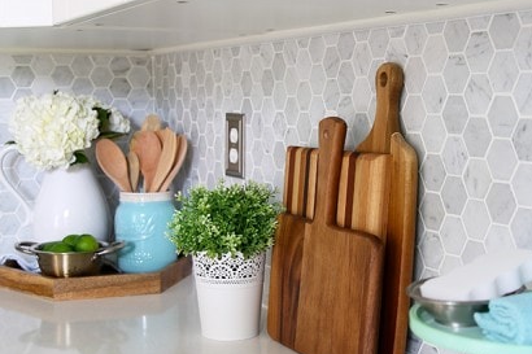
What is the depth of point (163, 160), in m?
2.01
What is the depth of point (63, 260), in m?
1.85
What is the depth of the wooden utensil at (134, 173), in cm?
203.9
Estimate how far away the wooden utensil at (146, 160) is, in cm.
204.1
